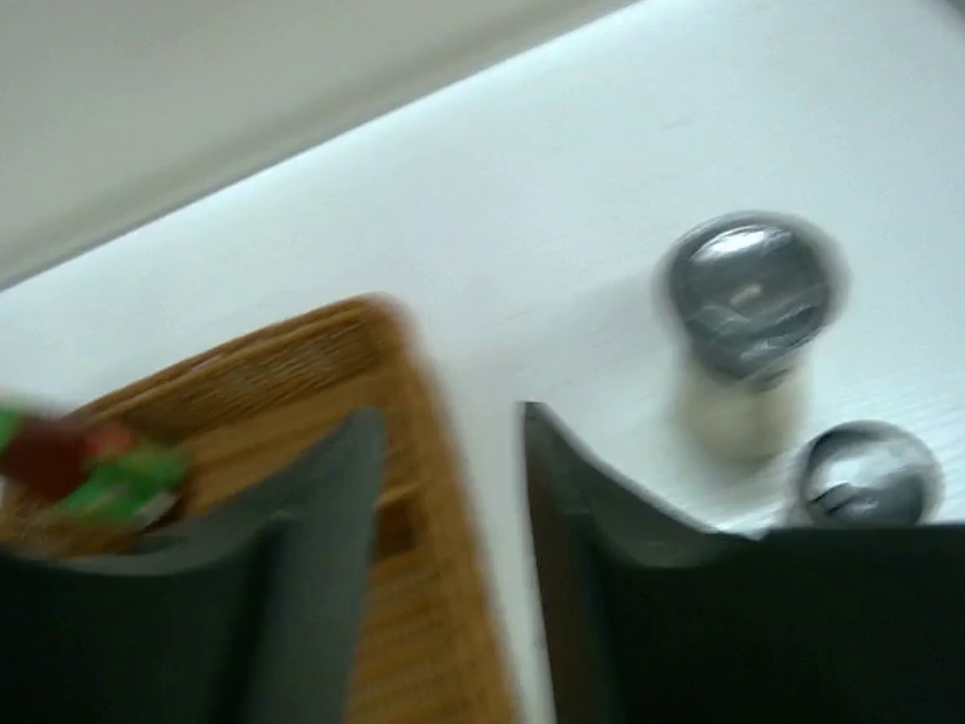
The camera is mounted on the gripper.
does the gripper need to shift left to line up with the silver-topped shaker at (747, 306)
No.
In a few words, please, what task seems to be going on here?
Possibly moving tabletop items to or from a basket
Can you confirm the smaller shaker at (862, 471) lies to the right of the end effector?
Yes.
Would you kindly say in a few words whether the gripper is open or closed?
It is open
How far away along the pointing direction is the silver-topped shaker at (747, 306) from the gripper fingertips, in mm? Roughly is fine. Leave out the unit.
78
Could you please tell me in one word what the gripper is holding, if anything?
Nothing
